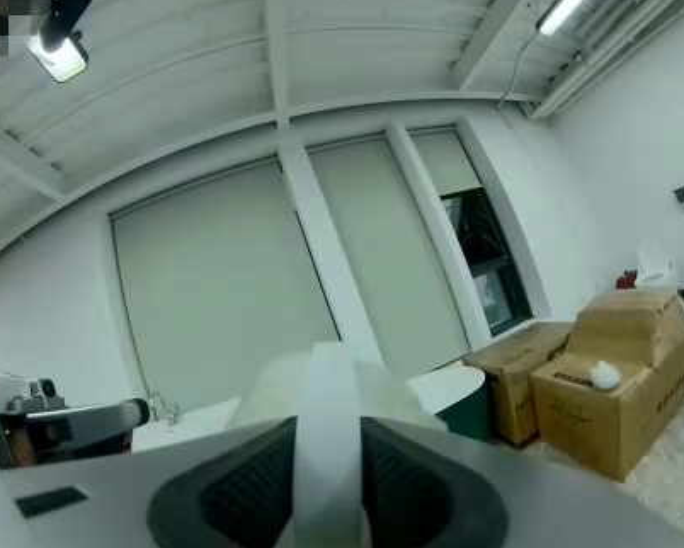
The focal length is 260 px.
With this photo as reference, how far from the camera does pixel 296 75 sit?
160.7 cm

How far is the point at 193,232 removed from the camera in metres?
1.75

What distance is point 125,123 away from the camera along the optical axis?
4.301 ft

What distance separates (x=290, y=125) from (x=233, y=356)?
177.8 centimetres

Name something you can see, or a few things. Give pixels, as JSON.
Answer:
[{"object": "white handle", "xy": [324, 455]}]

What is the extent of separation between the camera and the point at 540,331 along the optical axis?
1.46 m

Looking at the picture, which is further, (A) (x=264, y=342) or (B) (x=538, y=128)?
(B) (x=538, y=128)

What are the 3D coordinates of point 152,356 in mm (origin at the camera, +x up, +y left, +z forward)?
(-585, 1363, 1539)

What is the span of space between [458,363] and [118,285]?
103.24 inches

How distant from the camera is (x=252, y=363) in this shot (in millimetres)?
1650

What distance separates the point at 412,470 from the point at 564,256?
9.480 feet

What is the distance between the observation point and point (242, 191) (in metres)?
1.86

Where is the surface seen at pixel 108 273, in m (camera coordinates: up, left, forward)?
(0.020, 1.653, 1.439)

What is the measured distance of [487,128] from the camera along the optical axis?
216.9 centimetres

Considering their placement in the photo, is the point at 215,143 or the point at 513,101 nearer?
the point at 215,143

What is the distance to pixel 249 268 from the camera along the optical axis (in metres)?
1.77

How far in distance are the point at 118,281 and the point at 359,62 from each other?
2450 mm

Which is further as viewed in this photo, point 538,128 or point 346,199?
point 538,128
